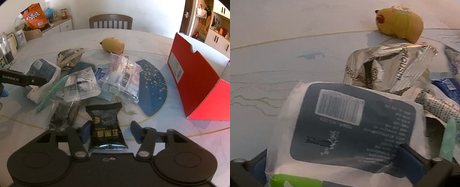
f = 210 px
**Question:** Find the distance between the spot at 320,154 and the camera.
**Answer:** About 12.6 cm.

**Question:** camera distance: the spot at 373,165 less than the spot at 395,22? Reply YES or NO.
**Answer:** YES.

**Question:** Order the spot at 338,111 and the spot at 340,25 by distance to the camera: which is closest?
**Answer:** The spot at 338,111.

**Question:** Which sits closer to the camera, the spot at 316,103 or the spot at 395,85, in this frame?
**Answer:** The spot at 316,103.

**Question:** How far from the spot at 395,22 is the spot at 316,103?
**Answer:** About 21.3 cm.

